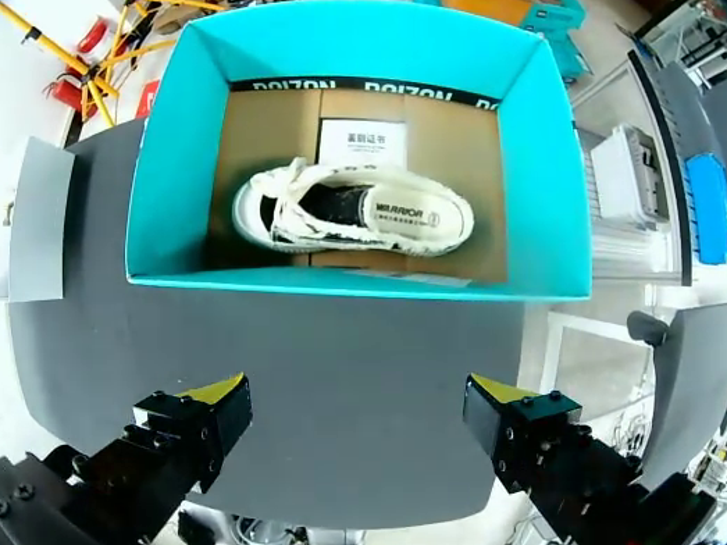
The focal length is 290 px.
The point at (416, 469) vs the point at (353, 292): is the first one farther from the camera? yes
Are the camera and the point at (116, 180) separated by more than 6 inches? yes
How much is the distance from the point at (252, 146) to the point at (111, 353)? around 15.7 inches
Which has the lower depth value, the point at (198, 319) or the point at (164, 284)? the point at (164, 284)
What's the distance from my viewpoint to the point at (252, 146)? around 13.4 inches
How far apart are the point at (116, 180) and the point at (198, 319) in real space, point to point? around 11.4 inches
distance from camera to the point at (111, 353)? around 13.2 inches
